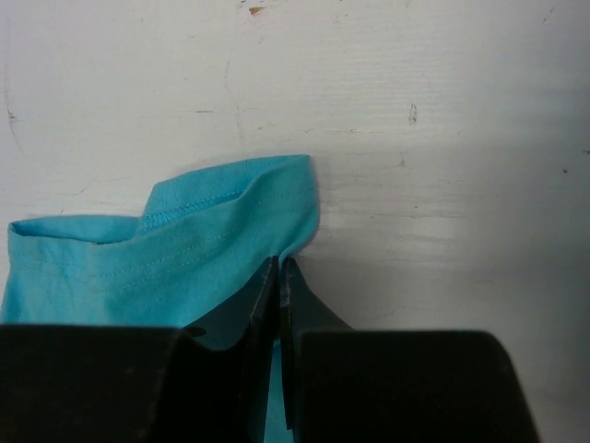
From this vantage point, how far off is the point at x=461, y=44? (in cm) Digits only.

13.7

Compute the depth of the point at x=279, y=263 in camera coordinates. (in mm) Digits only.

145

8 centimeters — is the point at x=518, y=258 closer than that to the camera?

No.

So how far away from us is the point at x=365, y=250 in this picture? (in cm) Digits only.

14.5

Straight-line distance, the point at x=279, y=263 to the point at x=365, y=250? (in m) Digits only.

0.035

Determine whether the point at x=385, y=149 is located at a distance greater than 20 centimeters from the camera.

No.

